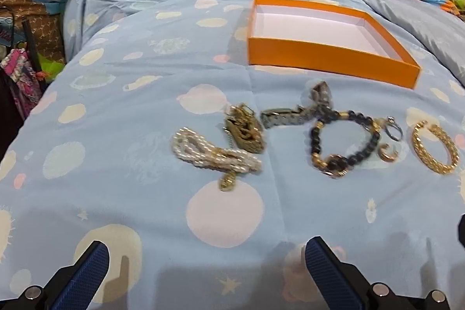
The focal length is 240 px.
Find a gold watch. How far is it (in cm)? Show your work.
Pixel: (244, 133)
Edge pixels: (232, 137), (259, 122)
Span in the image = sqrt((259 - 232)^2 + (137 - 122)^2) = 31 px
True span ≈ 2.3 cm
Distance = focal length * true span / span in the image = 240 * 2.3 / 31 = 17.8 cm
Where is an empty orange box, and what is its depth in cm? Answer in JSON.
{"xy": [330, 55], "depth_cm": 19.9}
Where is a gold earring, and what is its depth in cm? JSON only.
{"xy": [387, 153], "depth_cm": 14.8}
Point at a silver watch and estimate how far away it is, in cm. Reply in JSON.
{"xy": [299, 112], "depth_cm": 17.7}
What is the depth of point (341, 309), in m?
0.07
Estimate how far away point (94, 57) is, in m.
0.32
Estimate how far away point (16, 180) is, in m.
0.19
